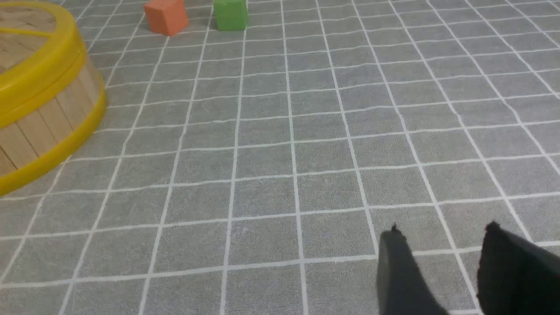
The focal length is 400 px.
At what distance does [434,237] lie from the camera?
26.2 centimetres

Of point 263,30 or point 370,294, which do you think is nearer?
point 370,294

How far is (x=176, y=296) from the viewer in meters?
0.246

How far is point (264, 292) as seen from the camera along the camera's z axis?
9.58 inches

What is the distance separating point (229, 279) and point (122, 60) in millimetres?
340

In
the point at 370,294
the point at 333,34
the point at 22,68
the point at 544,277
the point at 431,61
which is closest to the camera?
the point at 544,277

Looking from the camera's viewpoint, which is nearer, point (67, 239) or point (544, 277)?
point (544, 277)

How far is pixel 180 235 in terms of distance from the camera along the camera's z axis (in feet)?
0.918

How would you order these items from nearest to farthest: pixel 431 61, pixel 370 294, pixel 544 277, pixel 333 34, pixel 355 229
pixel 544 277 → pixel 370 294 → pixel 355 229 → pixel 431 61 → pixel 333 34

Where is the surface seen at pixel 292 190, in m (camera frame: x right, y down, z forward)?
(0.003, 0.019, 0.303)

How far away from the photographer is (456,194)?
0.287 m

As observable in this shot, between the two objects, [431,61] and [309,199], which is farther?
[431,61]

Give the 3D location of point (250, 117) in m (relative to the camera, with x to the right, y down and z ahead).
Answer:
(-0.036, -0.045, 0.375)

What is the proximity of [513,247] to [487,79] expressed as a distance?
0.340 m

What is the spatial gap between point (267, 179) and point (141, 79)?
221 mm

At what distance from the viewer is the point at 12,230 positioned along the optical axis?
294 millimetres

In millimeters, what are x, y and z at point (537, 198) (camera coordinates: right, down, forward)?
(174, 24, 279)

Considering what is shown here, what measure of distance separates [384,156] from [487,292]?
0.726 feet

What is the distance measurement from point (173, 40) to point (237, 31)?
0.083 meters

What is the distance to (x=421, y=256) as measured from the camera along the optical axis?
0.829 ft

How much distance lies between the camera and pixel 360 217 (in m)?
0.278

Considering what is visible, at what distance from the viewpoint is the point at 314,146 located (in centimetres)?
33.7

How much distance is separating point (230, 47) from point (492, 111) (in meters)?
0.297
